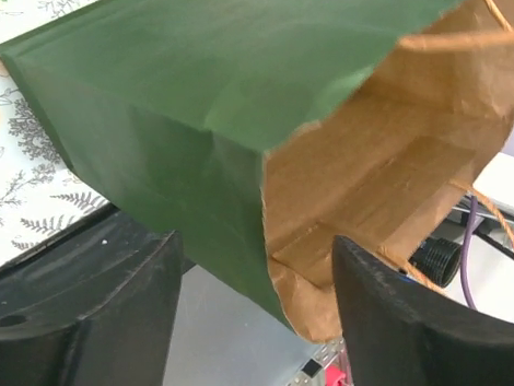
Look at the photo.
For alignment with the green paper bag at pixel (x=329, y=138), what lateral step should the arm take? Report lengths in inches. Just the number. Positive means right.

2.0

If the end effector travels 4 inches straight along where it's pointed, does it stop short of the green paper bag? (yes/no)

yes

